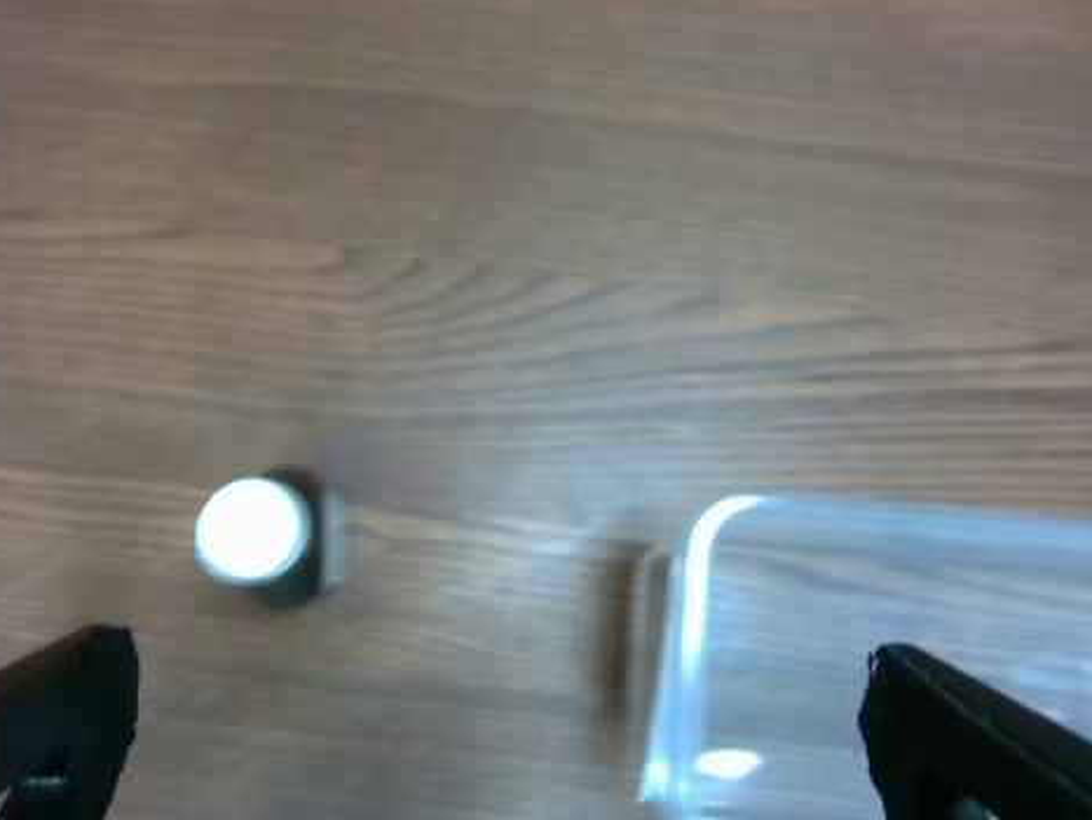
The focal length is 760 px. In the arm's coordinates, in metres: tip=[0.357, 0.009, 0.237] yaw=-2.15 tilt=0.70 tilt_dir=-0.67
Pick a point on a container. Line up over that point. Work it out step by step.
Container: at (1081, 610)
Where the gripper would land: (451, 609)
Offset right in the image ≈ 0.291 m
Offset up in the image ≈ 0.000 m
Image right, in the arm's axes = (cos(yaw), sin(yaw)) = (cos(-2.15), sin(-2.15)) = (-0.547, -0.837)
Image up, in the arm's axes = (-sin(yaw), cos(yaw)) = (0.837, -0.547)
Move = offset right × image right + offset up × image up = 0.291 × (-0.547, -0.837) + 0.000 × (0.837, -0.547) = (-0.159, -0.244) m
Goal = tip + move = (0.357, 0.009) + (-0.159, -0.244) = (0.198, -0.235) m
Length of the move = √((-0.159)² + (-0.244)²) = 0.291 m
Lined up before the move (within 0.02 m)? 0.291 ≥ 0.02, so no
